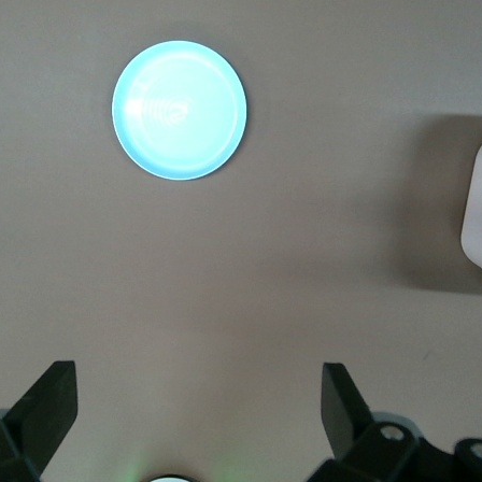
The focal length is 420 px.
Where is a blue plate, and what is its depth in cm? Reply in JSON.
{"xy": [180, 110], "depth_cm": 57.9}
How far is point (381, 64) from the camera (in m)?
0.56
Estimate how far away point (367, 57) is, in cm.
56.3
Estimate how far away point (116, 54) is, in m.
0.57
